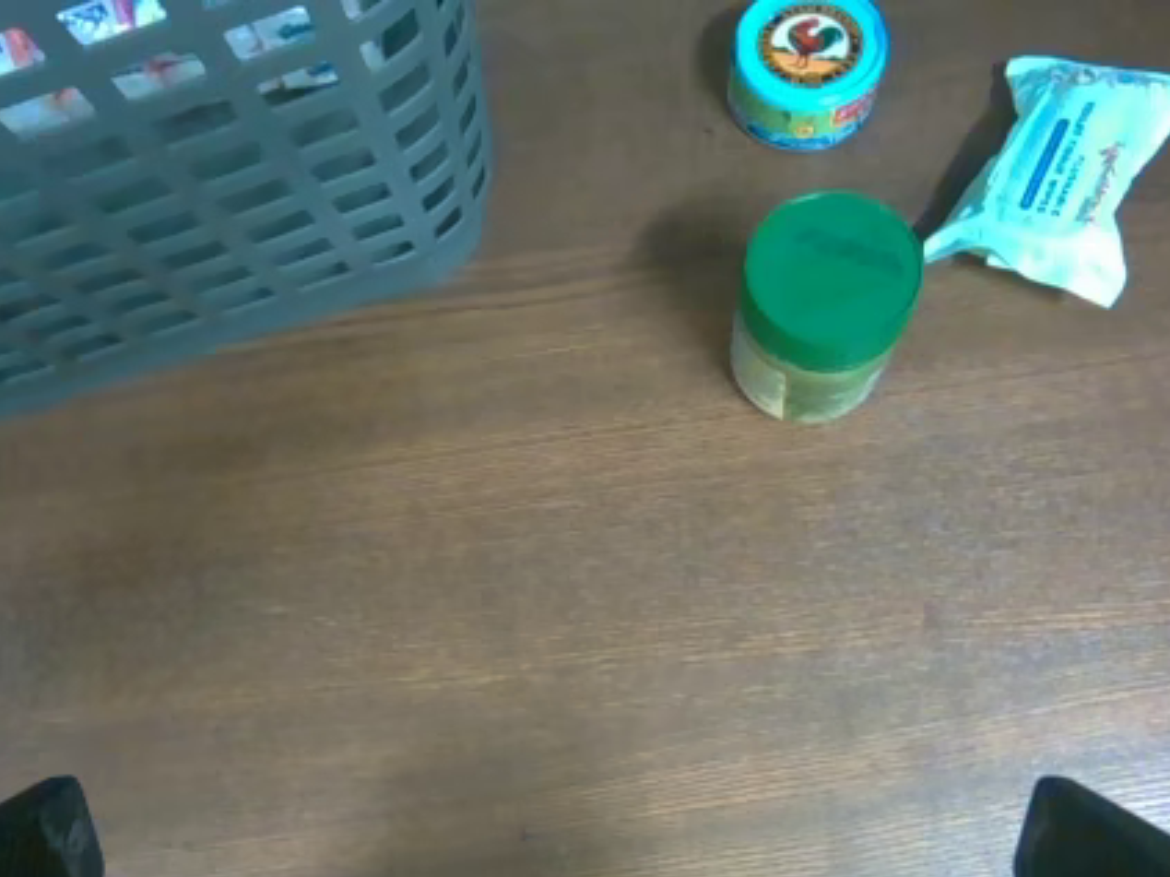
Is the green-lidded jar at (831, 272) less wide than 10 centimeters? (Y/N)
Y.
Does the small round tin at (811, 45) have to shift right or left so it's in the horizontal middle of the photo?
left
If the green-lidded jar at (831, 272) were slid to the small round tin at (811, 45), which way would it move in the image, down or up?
up
